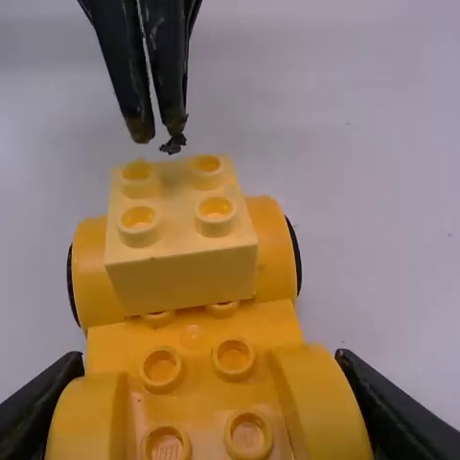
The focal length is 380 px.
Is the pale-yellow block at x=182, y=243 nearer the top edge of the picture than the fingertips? Yes.
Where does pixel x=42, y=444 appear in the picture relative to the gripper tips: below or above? In the picture, pixel x=42, y=444 is below the gripper tips.
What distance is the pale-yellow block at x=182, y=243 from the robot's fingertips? From the fingertips, the distance to the pale-yellow block at x=182, y=243 comes to 4 centimeters.
